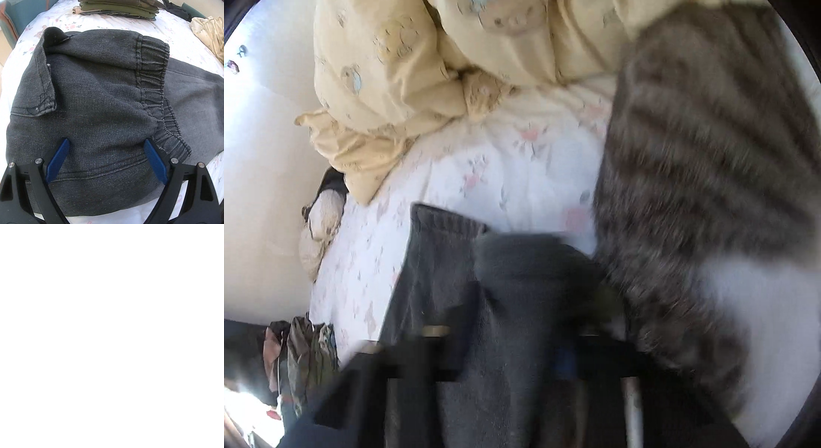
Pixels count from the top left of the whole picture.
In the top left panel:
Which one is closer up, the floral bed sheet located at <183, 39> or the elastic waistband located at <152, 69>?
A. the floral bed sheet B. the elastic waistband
B

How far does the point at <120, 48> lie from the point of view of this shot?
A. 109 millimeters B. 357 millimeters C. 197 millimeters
A

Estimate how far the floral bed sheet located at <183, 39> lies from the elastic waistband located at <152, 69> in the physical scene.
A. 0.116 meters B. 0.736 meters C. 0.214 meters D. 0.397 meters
D

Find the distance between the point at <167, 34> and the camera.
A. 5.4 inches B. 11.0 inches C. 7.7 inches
B

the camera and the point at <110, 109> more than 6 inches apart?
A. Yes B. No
B

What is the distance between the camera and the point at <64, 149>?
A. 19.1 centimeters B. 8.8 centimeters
B

